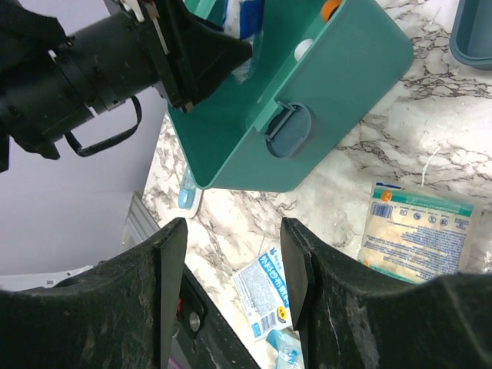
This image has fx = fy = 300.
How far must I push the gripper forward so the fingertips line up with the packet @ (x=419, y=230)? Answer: The packet @ (x=419, y=230) is 4.1 cm ahead.
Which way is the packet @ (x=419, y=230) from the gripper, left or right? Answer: Right for the packet @ (x=419, y=230).
